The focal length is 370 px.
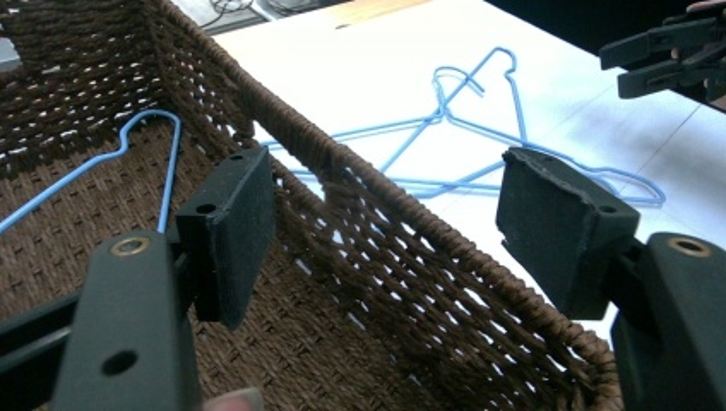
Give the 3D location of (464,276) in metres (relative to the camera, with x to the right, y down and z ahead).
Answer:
(0.043, 0.030, 0.153)

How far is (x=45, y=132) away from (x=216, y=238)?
0.32 m

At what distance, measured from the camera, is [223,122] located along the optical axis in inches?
10.35

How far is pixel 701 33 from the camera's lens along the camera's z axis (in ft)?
1.07

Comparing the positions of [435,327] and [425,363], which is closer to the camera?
[435,327]

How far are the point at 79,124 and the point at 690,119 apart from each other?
66.0cm

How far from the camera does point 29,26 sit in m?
0.25

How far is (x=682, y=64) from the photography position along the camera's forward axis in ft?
1.02

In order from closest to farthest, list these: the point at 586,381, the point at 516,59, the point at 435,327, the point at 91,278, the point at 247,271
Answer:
the point at 91,278
the point at 247,271
the point at 586,381
the point at 435,327
the point at 516,59

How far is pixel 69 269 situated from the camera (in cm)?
23.7

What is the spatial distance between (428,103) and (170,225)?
0.29 meters

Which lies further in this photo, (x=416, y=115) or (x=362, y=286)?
(x=416, y=115)

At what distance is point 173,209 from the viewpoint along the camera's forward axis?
0.28 metres

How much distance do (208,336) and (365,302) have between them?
97mm

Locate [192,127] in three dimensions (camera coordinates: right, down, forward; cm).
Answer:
(-14.5, -6.7, 31.8)

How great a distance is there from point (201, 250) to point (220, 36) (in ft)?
1.66

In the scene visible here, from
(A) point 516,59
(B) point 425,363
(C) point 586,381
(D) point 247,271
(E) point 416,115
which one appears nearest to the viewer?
(D) point 247,271

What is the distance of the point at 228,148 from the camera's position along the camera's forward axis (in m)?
0.27

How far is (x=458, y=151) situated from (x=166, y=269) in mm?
332

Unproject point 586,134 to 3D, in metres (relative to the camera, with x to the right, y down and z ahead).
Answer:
(0.251, -0.079, 0.411)

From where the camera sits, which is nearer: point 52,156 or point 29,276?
point 29,276

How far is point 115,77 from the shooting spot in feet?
1.00

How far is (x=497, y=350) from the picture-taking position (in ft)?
0.51
